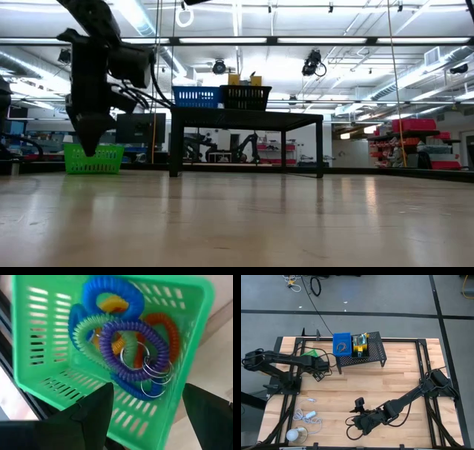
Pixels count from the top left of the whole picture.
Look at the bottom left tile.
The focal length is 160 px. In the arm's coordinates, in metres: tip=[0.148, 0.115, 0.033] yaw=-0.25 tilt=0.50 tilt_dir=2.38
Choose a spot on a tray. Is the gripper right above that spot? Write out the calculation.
Tray: pixel (192, 338)
Spot straight below the gripper: (162, 382)
Offset right in the picture ~ 0.028 m
Offset up in the picture ~ 0.035 m
Picture right, in the arm's axes = (cos(yaw), sin(yaw)) = (cos(-0.25), sin(-0.25)) = (0.969, -0.247)
Picture up, in the arm's axes = (-sin(yaw), cos(yaw)) = (0.247, 0.969)
Move = offset right * picture right + offset up * picture up = 0.028 * (0.969, -0.247) + 0.035 * (0.247, 0.969) = (0.036, 0.027) m
Target = tip + move = (0.148, 0.115) + (0.036, 0.027) = (0.184, 0.142) m
Distance to move = sqrt(0.036**2 + 0.027**2) = 0.045 m
Lined up (within 0.02 m)? 0.045 >= 0.02, so no
